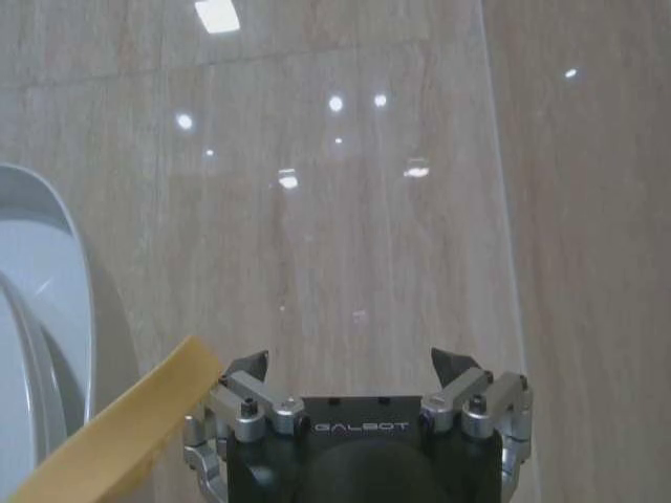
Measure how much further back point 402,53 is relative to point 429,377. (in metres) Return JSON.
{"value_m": 0.087}
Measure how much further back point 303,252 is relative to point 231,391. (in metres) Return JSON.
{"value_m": 0.328}
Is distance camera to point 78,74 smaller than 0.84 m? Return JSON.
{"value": true}
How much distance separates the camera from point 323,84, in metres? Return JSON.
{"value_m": 0.521}
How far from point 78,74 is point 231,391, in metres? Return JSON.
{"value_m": 0.612}
